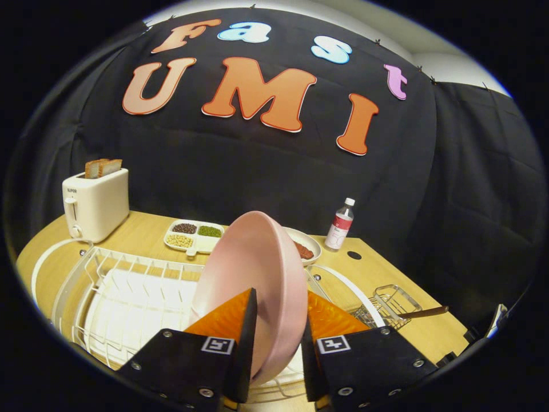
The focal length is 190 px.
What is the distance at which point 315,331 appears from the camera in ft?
0.243

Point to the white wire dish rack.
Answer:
(132, 297)

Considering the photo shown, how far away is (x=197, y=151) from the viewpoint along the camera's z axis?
553mm

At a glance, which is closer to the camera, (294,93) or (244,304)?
(244,304)

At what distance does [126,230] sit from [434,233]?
122.0 centimetres

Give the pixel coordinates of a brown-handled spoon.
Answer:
(422, 313)

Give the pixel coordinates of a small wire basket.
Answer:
[389,304]

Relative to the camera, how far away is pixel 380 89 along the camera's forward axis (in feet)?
1.895

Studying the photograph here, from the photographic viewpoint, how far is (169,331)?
6.0cm

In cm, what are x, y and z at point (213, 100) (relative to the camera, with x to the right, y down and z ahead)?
(-20.0, -39.9, 50.2)

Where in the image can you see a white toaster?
(95,202)

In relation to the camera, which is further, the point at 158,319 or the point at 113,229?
the point at 113,229

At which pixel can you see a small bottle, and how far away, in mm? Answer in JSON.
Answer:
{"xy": [341, 224], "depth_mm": 528}

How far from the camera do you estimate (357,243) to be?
670 millimetres

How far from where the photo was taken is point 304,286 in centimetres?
9.6

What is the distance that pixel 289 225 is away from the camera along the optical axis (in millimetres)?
699

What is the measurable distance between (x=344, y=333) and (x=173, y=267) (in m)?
0.253

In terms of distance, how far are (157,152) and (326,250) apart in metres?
0.675

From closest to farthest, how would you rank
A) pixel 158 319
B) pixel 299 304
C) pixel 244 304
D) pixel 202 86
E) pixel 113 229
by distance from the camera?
pixel 299 304, pixel 244 304, pixel 158 319, pixel 113 229, pixel 202 86

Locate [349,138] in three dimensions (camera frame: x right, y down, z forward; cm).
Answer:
(28.4, -29.7, 63.4)

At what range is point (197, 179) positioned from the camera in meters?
0.583

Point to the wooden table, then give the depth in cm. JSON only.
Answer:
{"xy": [396, 274], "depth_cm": 45.9}

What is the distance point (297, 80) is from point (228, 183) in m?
0.494
